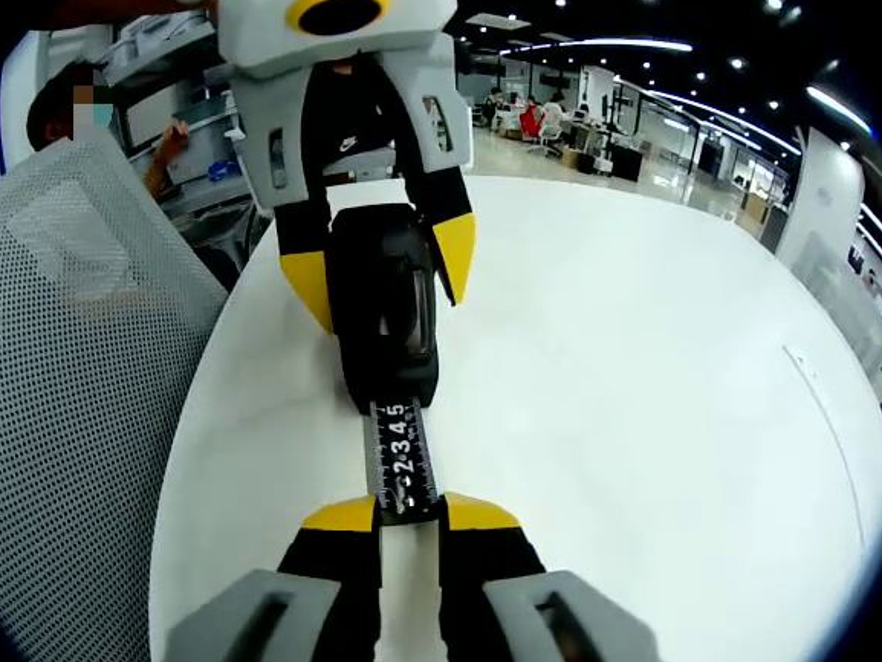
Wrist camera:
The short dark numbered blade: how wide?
0.021 m

